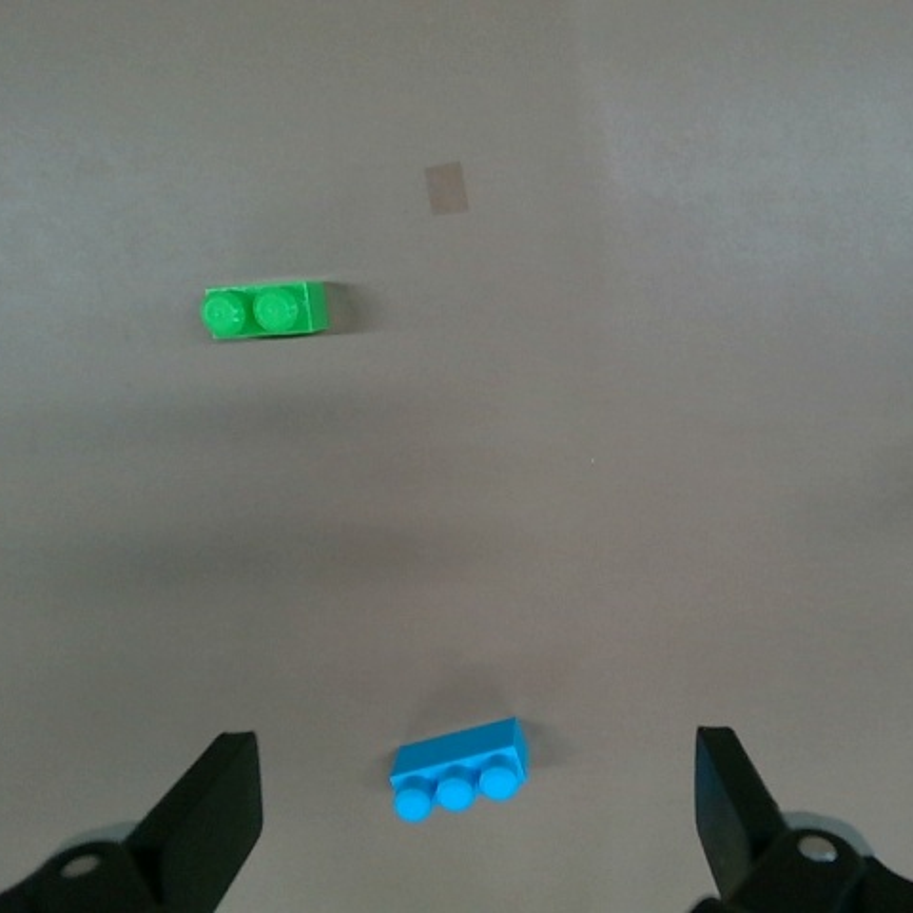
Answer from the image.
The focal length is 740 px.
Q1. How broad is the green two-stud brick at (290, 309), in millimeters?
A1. I'd estimate 29mm.

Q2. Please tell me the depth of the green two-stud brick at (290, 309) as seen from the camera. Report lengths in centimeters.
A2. Somewhere near 43.3cm.

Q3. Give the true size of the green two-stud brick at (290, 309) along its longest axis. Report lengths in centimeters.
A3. My estimate is 7.3cm.

